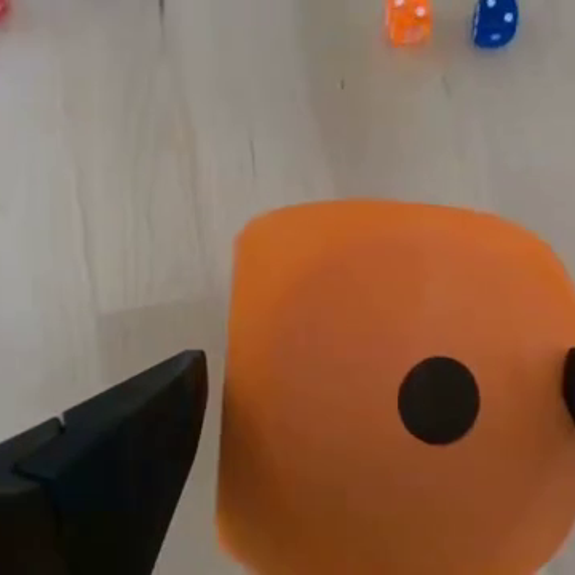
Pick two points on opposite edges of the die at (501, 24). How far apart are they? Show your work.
Actual size ≈ 1.5 cm
Edge pixels: (473, 24), (518, 24)
Size in the image = 518 − 473 = 45 px
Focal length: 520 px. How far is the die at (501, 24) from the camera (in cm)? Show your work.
Distance = focal length × actual size ÷ size in the image = 520 × 1.5 ÷ 45 = 17.3 cm
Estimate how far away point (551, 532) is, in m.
0.107
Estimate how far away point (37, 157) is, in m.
0.184
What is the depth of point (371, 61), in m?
0.185
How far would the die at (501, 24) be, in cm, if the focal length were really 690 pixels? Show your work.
Distance = focal length × actual size ÷ size in the image = 690 × 1.5 ÷ 45 = 23.0 cm
